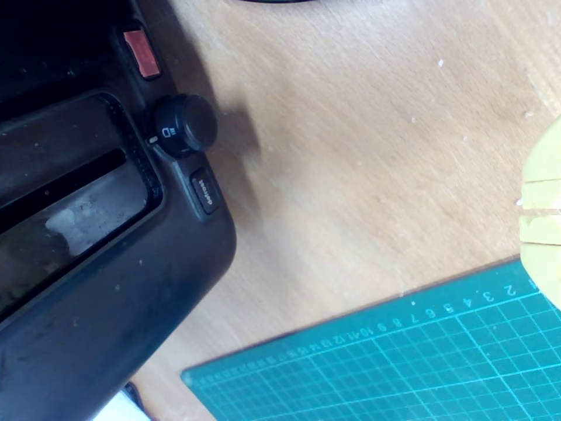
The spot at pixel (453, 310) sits 282 millimetres from the camera.
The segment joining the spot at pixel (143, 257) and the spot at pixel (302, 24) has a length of 150 millimetres.
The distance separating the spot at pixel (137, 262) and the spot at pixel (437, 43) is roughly 181 millimetres.
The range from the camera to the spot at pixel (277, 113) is 274 millimetres.
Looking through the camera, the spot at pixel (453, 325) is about 288 millimetres away.
